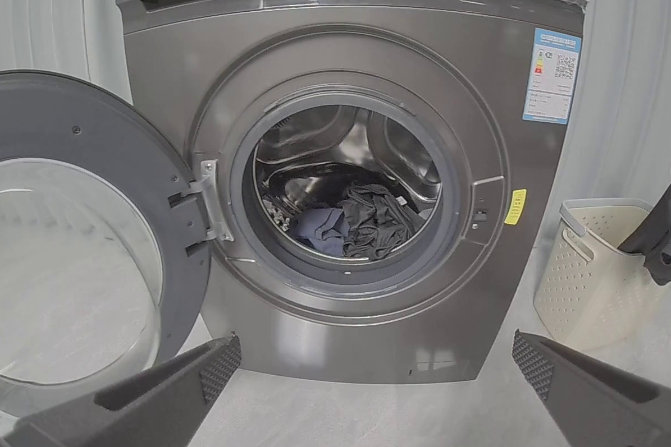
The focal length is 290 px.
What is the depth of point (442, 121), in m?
0.34
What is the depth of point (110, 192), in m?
0.26
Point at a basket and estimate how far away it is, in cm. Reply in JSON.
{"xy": [597, 290], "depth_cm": 53.5}
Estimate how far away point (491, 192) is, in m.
0.38
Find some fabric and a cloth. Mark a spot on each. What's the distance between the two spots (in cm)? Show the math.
Fabric: pixel (380, 225), depth ≈ 59.7 cm
Cloth: pixel (320, 227), depth ≈ 57.5 cm
Difference in the image plane ≈ 11.9 cm
Depth difference = 59.7 - 57.5 = 2.2 cm
Distance = sqrt(difference in the image plane^2 + depth difference^2) = sqrt(11.9^2 + 2.2^2) = 12.1 cm
